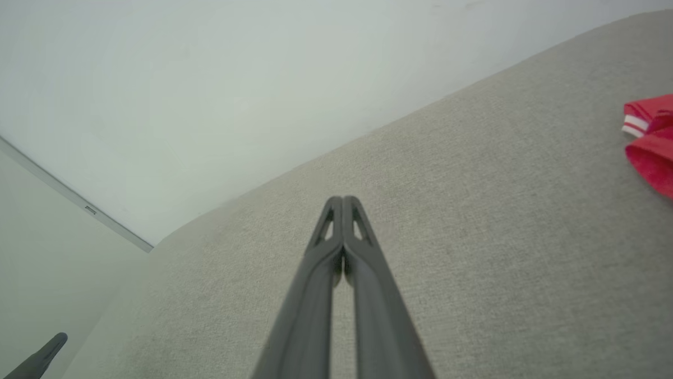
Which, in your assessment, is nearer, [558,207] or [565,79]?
[558,207]

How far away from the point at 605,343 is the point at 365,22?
572 mm

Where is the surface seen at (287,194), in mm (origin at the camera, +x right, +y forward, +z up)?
(-83, 463, -8)

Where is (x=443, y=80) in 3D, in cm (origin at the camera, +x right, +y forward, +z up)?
(22.6, 57.0, 23.1)

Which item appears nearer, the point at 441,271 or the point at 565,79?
the point at 441,271

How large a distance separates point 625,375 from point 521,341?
4.9 cm

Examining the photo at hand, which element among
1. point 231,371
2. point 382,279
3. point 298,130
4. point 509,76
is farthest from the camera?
point 298,130

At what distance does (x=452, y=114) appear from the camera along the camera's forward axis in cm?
37.1

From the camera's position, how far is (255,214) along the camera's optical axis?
47.5 cm

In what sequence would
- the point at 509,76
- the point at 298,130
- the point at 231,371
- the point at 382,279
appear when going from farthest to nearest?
the point at 298,130 → the point at 509,76 → the point at 231,371 → the point at 382,279

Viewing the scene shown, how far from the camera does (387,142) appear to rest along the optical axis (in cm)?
41.2

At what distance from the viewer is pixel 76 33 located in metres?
0.609

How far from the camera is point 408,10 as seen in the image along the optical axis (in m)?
0.505

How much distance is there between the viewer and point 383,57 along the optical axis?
56.1 cm

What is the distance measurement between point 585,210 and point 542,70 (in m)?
0.238

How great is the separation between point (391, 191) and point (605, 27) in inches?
14.63

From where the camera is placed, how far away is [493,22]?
49.6cm

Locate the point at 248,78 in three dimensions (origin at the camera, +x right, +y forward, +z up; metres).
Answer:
(-0.201, 0.626, 0.254)

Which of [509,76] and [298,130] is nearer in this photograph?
[509,76]

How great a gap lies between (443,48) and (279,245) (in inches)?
19.22

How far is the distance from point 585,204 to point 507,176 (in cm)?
6.3

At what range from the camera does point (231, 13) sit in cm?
55.1

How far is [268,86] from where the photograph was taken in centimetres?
63.1
